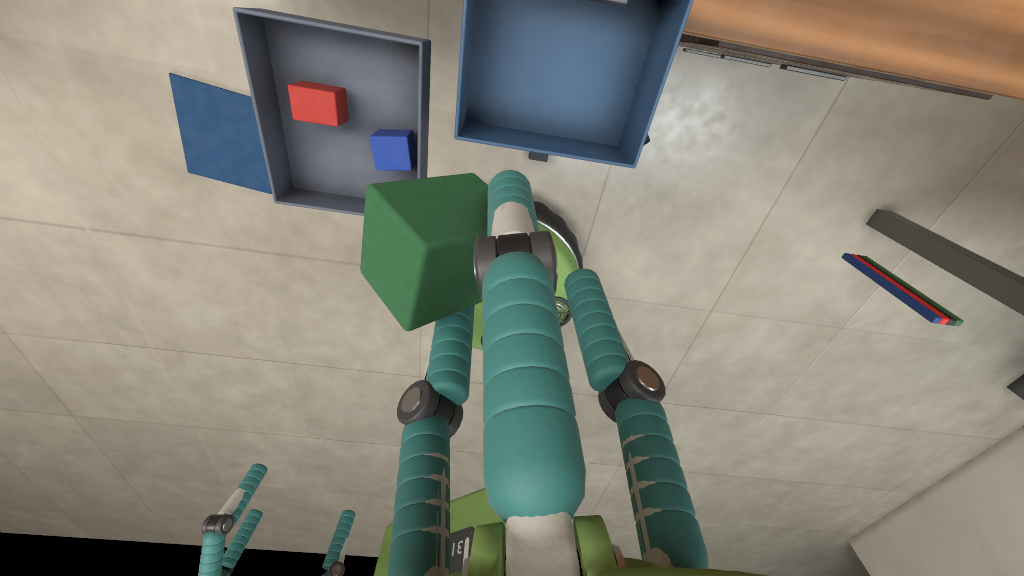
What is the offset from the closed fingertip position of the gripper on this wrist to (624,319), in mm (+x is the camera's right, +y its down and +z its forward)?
(476, 137, 1479)

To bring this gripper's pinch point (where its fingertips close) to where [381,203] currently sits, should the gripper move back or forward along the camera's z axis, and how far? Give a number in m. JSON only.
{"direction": "back", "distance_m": 0.025}

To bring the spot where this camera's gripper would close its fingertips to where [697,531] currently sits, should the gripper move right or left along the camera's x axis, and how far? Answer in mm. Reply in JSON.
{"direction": "right", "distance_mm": 38}

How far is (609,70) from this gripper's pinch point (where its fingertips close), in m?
0.398

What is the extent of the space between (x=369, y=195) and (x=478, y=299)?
50mm

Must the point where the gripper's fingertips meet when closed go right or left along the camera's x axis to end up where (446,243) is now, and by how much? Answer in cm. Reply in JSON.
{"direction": "left", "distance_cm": 2.0}

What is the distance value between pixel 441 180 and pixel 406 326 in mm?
49

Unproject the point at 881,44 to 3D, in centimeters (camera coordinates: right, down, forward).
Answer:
(41.1, -27.1, 42.1)

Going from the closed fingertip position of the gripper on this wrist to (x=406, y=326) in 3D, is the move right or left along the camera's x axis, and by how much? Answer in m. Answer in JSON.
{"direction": "left", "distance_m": 0.035}

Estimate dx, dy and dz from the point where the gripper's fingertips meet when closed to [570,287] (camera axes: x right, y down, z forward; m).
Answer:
(0.020, 0.003, 0.009)

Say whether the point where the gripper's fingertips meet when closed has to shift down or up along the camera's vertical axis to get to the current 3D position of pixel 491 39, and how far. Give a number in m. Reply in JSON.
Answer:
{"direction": "up", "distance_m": 0.267}

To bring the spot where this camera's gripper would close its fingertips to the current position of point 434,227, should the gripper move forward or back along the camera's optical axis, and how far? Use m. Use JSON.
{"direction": "back", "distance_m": 0.027}

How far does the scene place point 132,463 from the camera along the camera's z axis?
2.266 metres

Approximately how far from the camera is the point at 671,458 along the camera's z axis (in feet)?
0.311

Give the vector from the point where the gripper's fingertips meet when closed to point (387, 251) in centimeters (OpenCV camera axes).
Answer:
(-3.9, -0.8, -2.0)

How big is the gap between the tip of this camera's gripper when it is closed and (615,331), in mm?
37

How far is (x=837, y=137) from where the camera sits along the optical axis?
118.4 centimetres

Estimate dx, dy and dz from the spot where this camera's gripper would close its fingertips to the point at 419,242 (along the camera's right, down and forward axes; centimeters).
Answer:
(-2.7, -0.9, -3.3)

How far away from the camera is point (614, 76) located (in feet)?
1.418

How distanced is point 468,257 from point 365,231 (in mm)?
35
